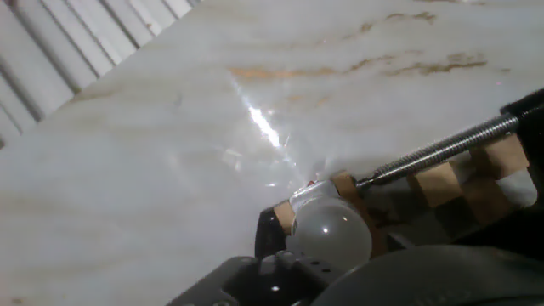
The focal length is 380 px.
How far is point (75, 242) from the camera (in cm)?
35.4
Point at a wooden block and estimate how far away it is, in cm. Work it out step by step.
Position in the image: (435, 186)
Opposite edges: (418, 193), (455, 178)
Apparent span = √((455 - 418)² + (193 - 178)²) = 40 px
Physical span ≈ 3.2 cm
Depth = focal length · physical span / apparent span = 380 · 3.2 / 40 = 30.4 cm
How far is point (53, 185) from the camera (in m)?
0.355
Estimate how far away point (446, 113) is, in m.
0.343
